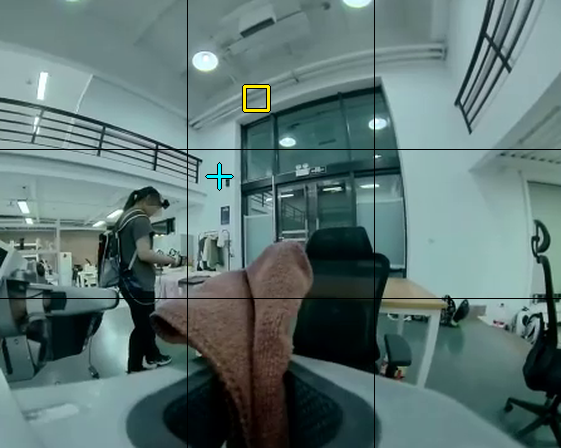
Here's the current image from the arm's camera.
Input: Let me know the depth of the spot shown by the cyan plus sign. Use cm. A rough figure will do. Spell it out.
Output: four hundred sixty-three centimetres
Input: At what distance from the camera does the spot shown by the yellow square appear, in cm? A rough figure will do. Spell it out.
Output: four hundred thirty-two centimetres
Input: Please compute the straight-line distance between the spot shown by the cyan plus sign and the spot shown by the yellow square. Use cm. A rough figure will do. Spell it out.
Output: two hundred eleven centimetres
